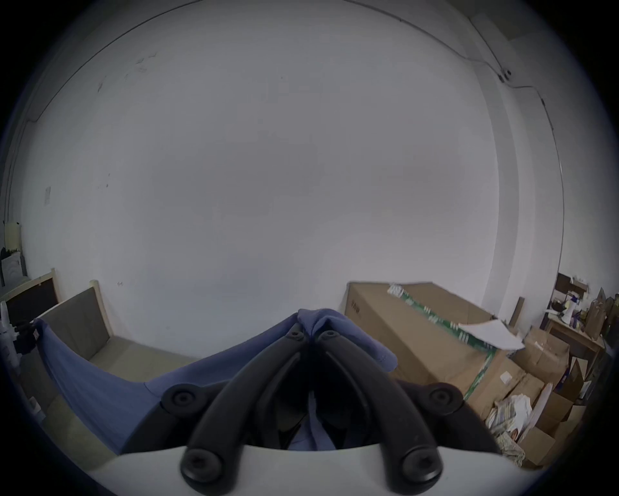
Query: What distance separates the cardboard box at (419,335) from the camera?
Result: approx. 436 millimetres
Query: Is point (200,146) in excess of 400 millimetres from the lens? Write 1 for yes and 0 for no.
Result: 1
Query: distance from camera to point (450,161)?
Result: approx. 833 millimetres
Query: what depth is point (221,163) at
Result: approx. 662 millimetres
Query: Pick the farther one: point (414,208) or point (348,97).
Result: point (414,208)
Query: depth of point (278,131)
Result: approx. 675 millimetres
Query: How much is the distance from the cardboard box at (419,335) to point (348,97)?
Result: approx. 1030 millimetres
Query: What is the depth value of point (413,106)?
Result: approx. 732 millimetres
